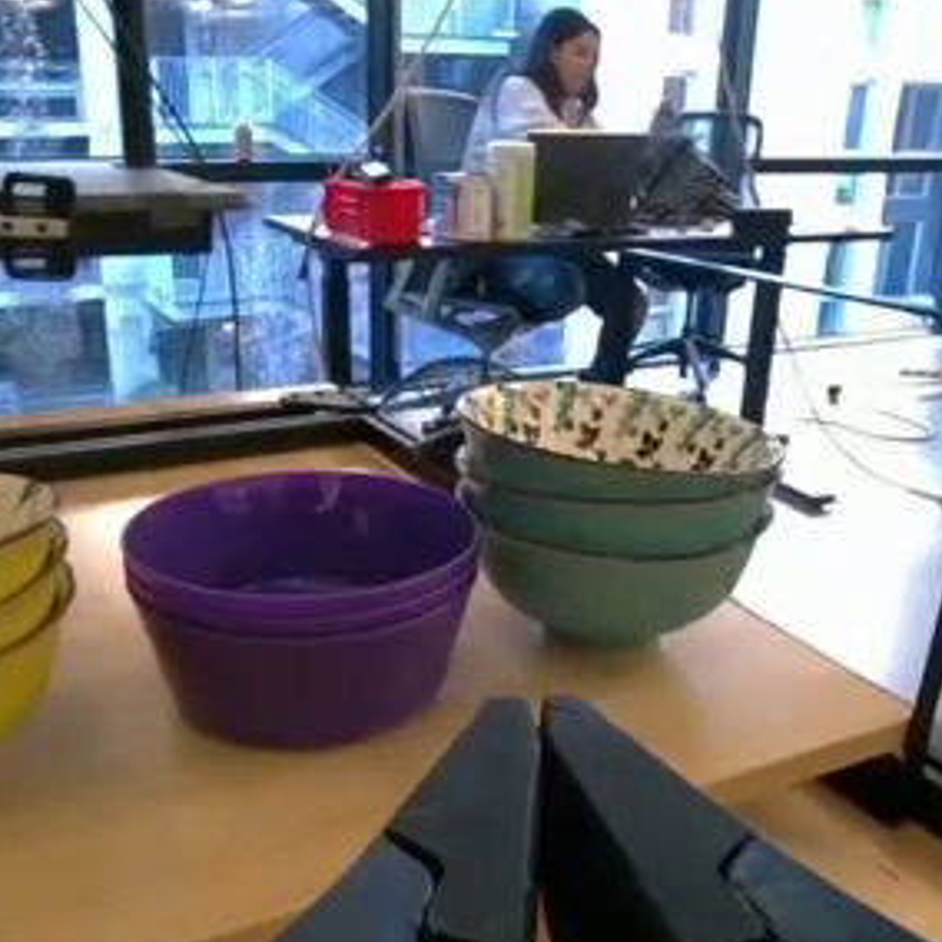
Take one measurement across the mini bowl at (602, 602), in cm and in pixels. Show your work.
Real size ≈ 8.7 cm
Opposite edges: (498, 592), (739, 572)
Apparent size = √((739 − 498)² + (592 − 572)²) = 242 px
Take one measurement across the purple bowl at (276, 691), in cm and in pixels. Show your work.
Real size ≈ 8.8 cm
Opposite edges: (167, 680), (445, 669)
Apparent size = √((445 − 167)² + (680 − 669)²) = 278 px
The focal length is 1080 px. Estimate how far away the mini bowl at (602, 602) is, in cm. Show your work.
Depth = focal length × real size ÷ apparent size = 1080 × 8.7 ÷ 242 = 38.8 cm
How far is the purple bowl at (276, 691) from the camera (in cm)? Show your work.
Depth = focal length × real size ÷ apparent size = 1080 × 8.8 ÷ 278 = 34.2 cm
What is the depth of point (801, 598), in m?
2.432
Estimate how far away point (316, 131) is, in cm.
345.4
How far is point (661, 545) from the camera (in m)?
0.357
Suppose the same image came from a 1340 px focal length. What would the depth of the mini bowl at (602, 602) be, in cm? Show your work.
Depth = focal length × real size ÷ apparent size = 1340 × 8.7 ÷ 242 = 48.2 cm
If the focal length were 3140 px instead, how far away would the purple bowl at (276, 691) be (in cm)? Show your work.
Depth = focal length × real size ÷ apparent size = 3140 × 8.8 ÷ 278 = 99.4 cm
